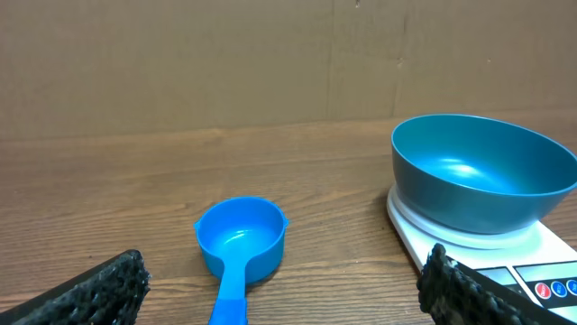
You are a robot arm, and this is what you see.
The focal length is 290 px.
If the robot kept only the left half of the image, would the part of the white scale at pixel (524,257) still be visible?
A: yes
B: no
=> B
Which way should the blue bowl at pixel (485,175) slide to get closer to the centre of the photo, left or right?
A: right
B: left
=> B
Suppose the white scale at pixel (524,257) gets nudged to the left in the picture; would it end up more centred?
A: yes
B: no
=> A
